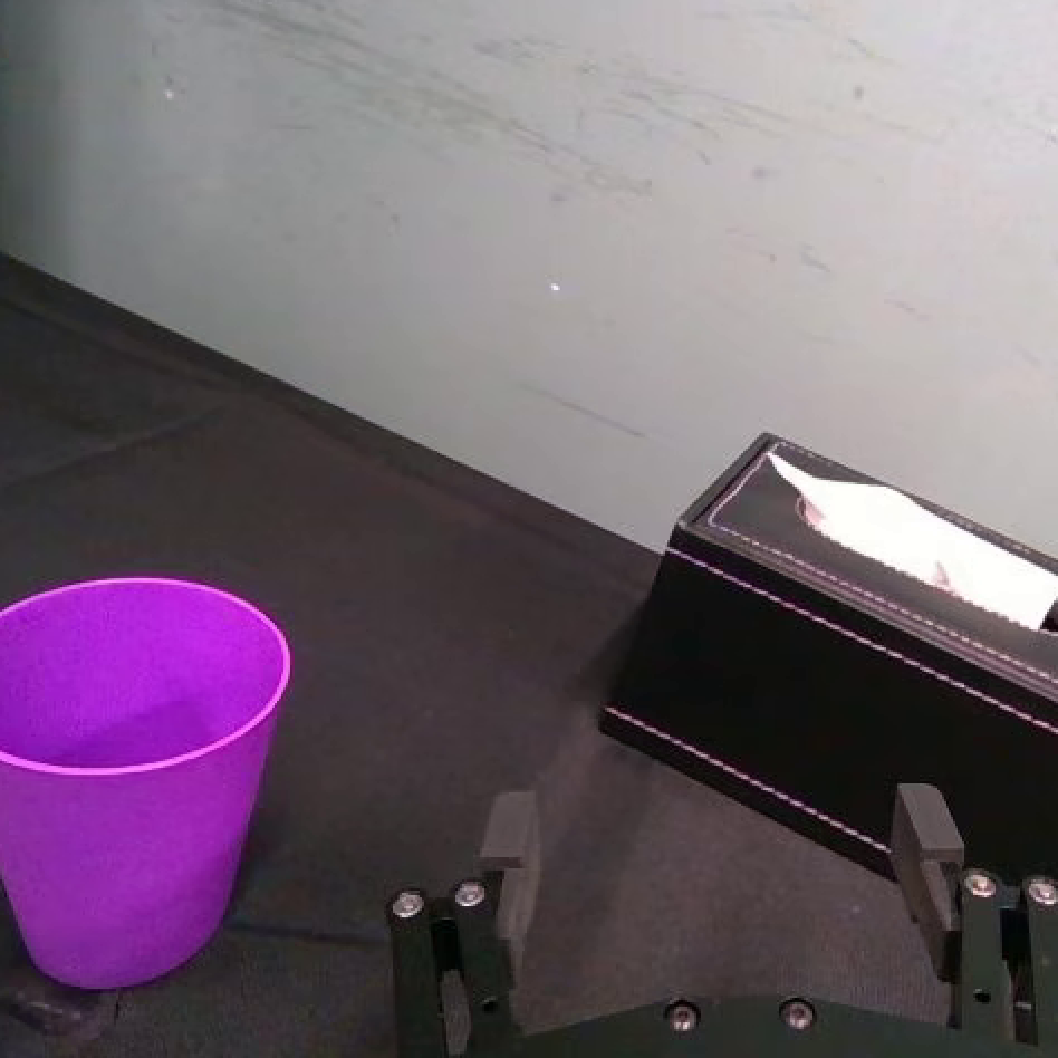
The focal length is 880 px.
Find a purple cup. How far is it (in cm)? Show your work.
Position in the image: (108, 706)
Edge pixels: (80, 584), (208, 939)
Size in the image = √((208 - 80)² + (939 - 584)²) = 377 px
Physical size ≈ 9.2 cm
Distance = focal length · physical size / size in the image = 880 · 9.2 / 377 = 21.5 cm
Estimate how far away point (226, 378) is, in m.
0.49
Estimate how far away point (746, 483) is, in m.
0.34
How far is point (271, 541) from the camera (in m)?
0.38
